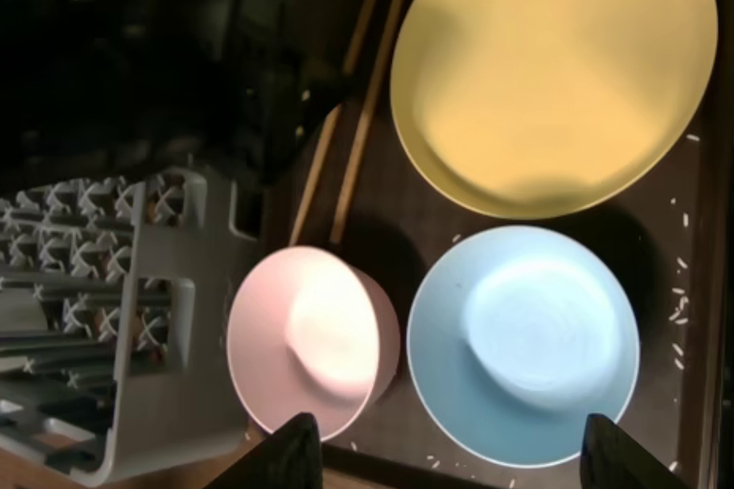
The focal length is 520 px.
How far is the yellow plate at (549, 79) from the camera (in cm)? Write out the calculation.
Real span ≈ 17.6 cm
Edge pixels: (393, 102), (698, 102)
Span in the image = 698 - 393 = 305 px
Depth = focal length * real span / span in the image = 520 * 17.6 / 305 = 30.0 cm
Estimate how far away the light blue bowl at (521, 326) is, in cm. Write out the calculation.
Real span ≈ 12.0 cm
Edge pixels: (441, 427), (603, 265)
Span in the image = sqrt((603 - 441)^2 + (427 - 265)^2) = 229 px
Depth = focal length * real span / span in the image = 520 * 12.0 / 229 = 27.2 cm
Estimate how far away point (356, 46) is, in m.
0.363
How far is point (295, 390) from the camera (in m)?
0.355
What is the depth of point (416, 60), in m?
0.329
